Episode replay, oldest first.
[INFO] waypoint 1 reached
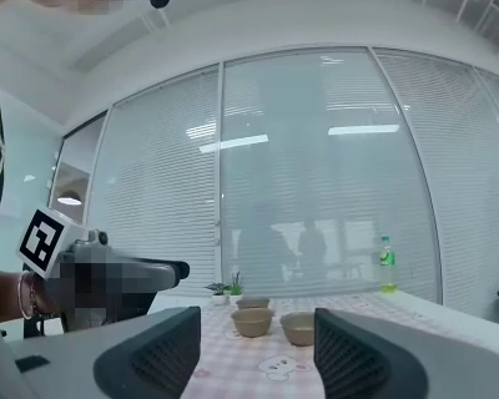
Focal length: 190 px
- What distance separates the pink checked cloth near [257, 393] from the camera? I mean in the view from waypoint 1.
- Roughly 192 millimeters.
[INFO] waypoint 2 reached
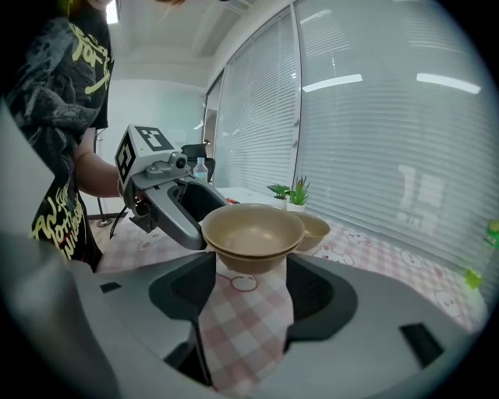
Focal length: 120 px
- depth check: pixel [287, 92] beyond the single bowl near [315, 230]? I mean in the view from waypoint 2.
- yes
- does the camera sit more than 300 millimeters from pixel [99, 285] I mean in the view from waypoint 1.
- no
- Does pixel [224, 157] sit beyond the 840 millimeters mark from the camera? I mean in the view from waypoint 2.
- yes
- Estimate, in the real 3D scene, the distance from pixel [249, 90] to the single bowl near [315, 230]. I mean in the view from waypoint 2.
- Around 1025 millimeters, point to point.
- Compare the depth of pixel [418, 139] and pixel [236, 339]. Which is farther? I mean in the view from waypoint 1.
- It would be pixel [418, 139].
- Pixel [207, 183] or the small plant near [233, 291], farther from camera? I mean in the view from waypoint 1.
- pixel [207, 183]
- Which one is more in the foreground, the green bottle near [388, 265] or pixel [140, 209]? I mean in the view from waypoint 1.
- The green bottle near [388, 265], by the look of it.
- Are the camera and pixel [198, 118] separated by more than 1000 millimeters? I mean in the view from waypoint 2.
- yes
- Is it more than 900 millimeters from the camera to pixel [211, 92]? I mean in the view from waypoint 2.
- yes
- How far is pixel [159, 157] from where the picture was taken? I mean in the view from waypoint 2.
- Roughly 133 millimeters from the viewpoint.
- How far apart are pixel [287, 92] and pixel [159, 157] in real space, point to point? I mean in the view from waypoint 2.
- It comes to 676 millimeters.
